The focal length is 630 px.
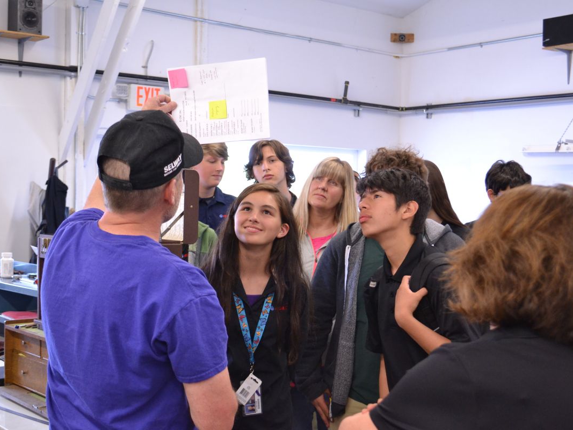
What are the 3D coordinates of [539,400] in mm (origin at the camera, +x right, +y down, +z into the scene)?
(363, 265, 909)

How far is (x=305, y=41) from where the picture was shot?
7422 millimetres

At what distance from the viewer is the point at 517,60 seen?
7196mm

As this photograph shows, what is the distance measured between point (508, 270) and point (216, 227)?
1.99m

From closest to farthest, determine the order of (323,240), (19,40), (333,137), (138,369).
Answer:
(138,369), (323,240), (19,40), (333,137)

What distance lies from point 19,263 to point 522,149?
5.34 m

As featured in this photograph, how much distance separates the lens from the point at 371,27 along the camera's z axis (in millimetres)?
8056

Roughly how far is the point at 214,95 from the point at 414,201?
2.49 feet

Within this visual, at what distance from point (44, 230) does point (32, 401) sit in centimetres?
359

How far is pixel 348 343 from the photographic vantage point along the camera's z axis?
2.04m

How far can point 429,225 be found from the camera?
2070 millimetres

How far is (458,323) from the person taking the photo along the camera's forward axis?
1.63 m

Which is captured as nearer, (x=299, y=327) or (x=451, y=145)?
(x=299, y=327)

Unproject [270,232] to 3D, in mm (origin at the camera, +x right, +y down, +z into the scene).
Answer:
(-54, 58, 2095)

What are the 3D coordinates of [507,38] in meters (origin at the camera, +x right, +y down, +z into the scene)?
(2.53, -2.02, 7.28)

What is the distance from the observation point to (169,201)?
1255 millimetres

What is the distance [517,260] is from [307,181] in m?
1.93

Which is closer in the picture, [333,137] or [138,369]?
[138,369]

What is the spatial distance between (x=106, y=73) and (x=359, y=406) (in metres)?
4.38

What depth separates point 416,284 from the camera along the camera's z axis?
1718mm

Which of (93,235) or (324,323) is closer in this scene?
(93,235)

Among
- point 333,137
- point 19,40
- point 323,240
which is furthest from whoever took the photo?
point 333,137

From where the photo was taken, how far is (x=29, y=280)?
3.15 m
